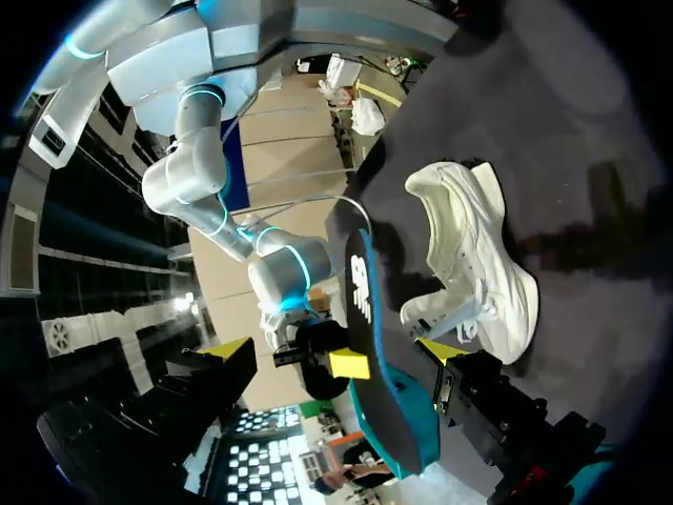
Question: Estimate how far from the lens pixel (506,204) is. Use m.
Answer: 0.227

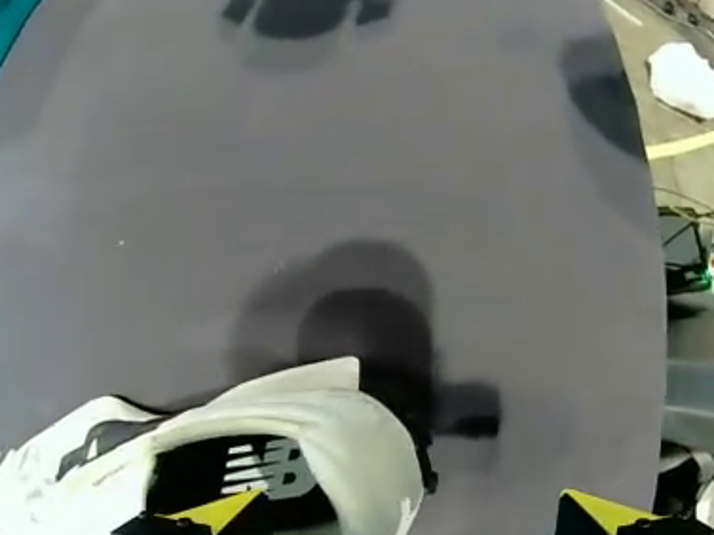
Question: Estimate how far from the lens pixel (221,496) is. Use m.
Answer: 0.163

